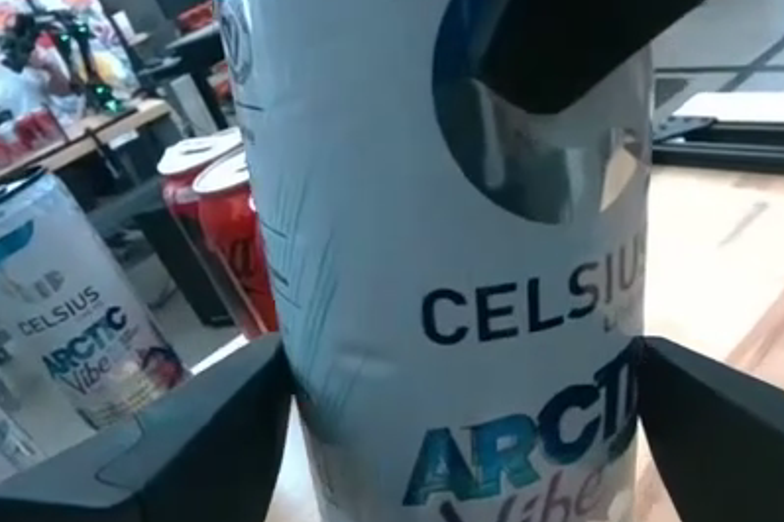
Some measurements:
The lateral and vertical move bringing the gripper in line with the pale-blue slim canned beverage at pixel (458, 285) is 0.4 cm to the left and 2.4 cm up.
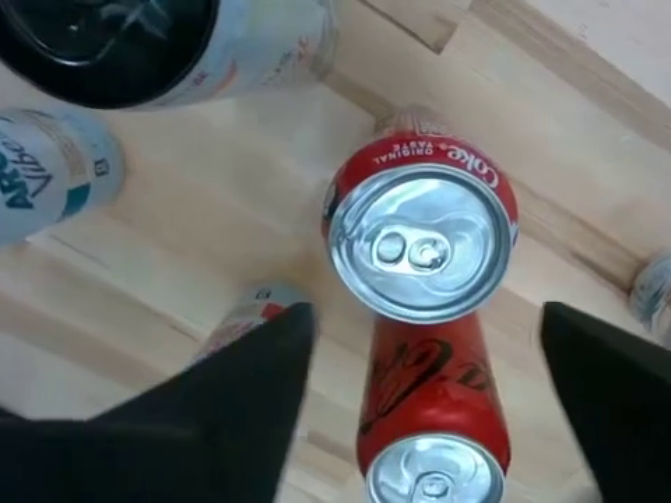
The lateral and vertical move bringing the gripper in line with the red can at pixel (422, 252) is 0.2 cm to the left and 0.7 cm up.
